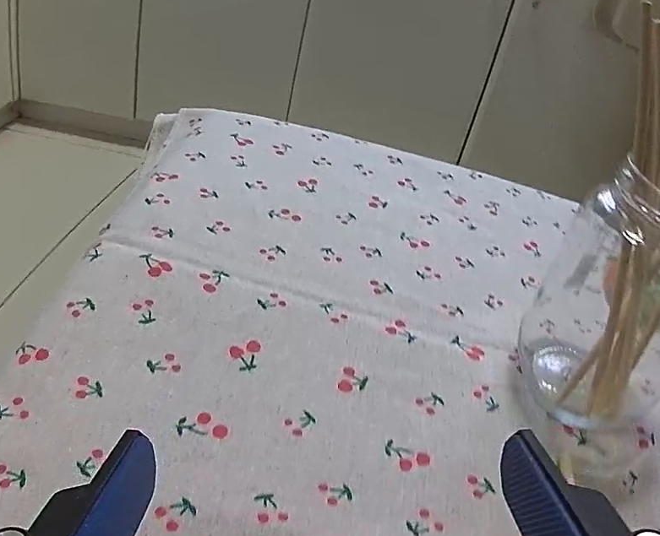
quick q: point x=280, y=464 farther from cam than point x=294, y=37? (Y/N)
N
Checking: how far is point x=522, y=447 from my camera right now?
4.1 inches
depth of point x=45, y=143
44.8 inches
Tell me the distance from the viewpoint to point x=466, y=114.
39.2 inches
